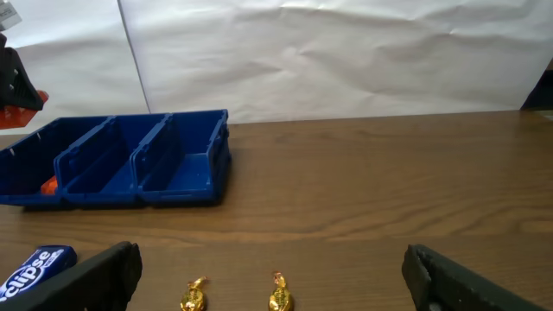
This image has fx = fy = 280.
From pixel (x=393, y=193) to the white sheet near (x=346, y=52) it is two hundred ninety-six millimetres.
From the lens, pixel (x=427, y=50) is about five hundred forty-five millimetres away.
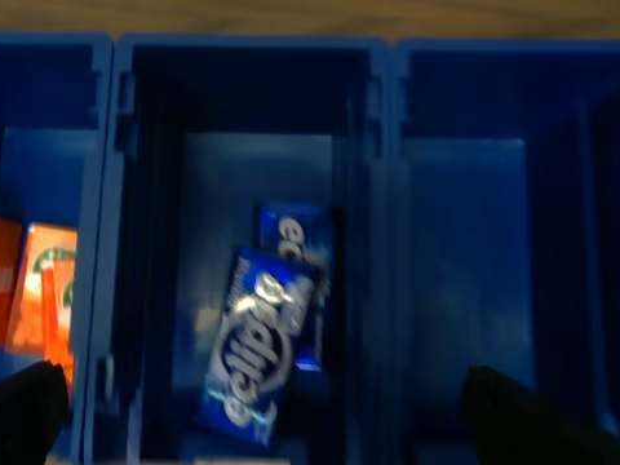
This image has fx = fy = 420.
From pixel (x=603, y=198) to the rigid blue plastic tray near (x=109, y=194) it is one hundred ninety millimetres.
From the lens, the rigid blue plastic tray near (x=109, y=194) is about one hundred thirty-nine millimetres away.
